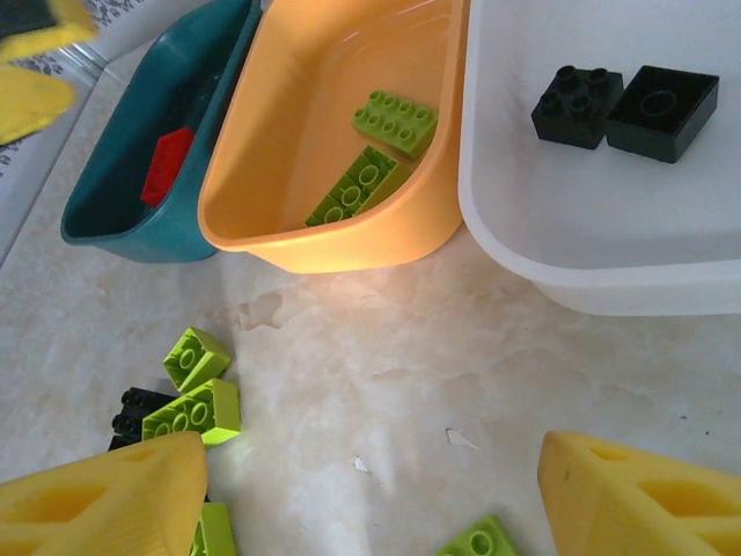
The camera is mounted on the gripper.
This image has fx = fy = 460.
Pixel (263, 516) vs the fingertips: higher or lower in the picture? lower
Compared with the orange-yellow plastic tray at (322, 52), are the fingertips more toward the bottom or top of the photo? bottom
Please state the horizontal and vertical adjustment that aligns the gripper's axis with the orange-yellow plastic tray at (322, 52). left: 3.9 cm, then up: 8.1 cm
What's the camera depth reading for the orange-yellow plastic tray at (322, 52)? about 37.2 cm
